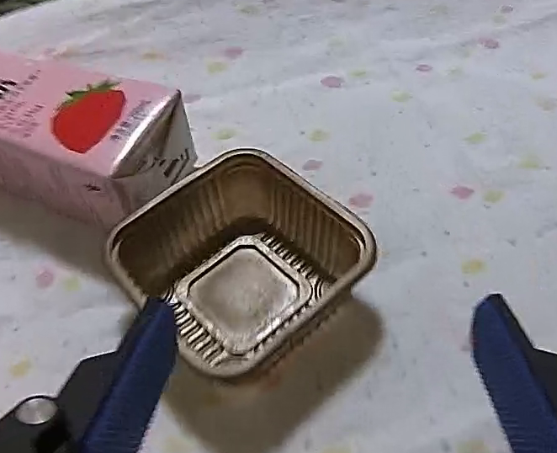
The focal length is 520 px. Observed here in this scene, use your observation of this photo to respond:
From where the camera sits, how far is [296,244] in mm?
190

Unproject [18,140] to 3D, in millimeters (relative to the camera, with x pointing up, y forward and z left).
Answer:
(31, 180, 101)

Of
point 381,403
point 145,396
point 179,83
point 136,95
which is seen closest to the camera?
point 145,396

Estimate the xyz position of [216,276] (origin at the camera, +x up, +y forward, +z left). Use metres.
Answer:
(-0.018, 0.186, 0.022)

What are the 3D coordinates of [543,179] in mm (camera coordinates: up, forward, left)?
(19, 203, -114)

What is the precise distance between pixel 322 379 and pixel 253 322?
0.031 meters

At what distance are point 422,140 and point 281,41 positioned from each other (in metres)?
0.098

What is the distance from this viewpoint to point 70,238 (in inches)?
7.88

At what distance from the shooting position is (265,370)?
0.164m

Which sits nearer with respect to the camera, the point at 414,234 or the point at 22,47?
the point at 414,234

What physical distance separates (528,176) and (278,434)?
0.148m

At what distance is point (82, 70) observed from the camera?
0.202 m

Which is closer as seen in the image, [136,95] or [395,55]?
[136,95]

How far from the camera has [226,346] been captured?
17.0cm

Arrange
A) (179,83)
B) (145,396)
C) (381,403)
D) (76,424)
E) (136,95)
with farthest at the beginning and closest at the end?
1. (179,83)
2. (136,95)
3. (381,403)
4. (145,396)
5. (76,424)

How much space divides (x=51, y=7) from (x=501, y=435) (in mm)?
321

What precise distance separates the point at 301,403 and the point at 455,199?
10.3cm

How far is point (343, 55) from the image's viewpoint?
26.0 centimetres

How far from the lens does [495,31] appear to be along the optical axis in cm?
26.7

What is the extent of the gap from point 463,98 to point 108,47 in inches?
7.51

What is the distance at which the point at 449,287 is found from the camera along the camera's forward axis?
177mm

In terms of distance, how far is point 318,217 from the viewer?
174 millimetres

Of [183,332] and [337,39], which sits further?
[337,39]
